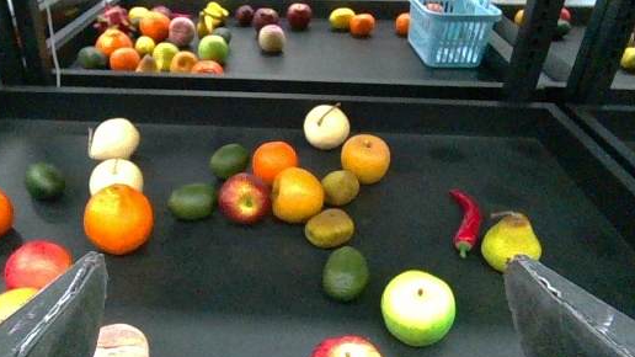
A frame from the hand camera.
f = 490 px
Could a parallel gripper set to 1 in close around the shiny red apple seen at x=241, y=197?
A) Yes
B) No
B
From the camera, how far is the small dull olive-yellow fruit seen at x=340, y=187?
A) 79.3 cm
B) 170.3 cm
A
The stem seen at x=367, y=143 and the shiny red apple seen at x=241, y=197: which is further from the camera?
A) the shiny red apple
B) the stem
B
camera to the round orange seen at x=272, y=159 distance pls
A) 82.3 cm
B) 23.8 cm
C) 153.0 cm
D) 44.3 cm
A
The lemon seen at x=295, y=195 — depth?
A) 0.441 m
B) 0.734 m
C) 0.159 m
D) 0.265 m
B
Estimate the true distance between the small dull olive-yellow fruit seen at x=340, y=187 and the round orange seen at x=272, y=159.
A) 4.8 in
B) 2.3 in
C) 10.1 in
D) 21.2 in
A
